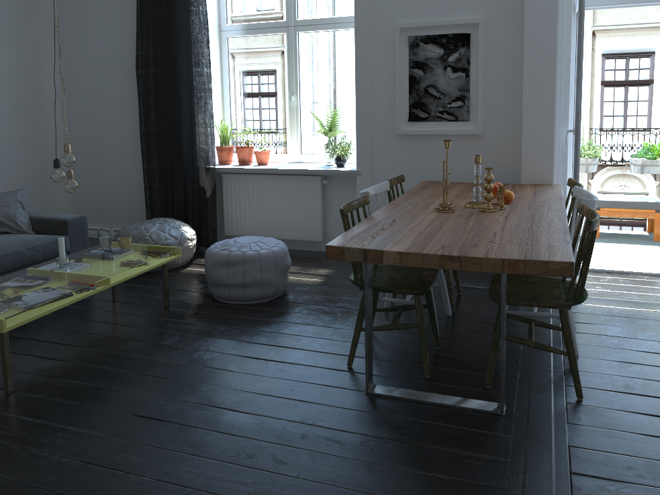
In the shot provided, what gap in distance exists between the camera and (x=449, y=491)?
216cm

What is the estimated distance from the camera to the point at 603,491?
2.14 m

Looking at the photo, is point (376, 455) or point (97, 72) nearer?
point (376, 455)

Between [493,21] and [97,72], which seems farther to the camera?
[97,72]

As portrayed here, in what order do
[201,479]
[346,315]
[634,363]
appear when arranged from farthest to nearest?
[346,315], [634,363], [201,479]

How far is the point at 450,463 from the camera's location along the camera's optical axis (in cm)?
231

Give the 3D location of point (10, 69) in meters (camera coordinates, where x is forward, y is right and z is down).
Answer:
(5.26, -2.93, -1.62)

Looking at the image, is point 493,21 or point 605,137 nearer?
point 493,21

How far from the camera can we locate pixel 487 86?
14.8ft

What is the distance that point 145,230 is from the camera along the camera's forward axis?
190 inches

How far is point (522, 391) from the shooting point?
2.82 m

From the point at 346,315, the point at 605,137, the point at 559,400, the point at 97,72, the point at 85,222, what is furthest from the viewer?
the point at 605,137

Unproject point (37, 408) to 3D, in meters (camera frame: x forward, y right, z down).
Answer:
(2.76, -1.31, 0.72)

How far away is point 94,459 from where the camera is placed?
2377 mm

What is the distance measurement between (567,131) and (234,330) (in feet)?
9.07

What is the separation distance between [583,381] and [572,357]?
10.4 inches

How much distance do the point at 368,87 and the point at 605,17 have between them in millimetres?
8813

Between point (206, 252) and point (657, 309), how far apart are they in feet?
9.79

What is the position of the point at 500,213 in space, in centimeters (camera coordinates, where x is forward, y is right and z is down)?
(329, 95, -19)

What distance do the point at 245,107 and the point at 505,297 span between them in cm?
393

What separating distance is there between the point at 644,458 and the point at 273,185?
3721mm

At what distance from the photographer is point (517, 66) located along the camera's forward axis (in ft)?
14.4

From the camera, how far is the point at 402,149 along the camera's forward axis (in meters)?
4.84
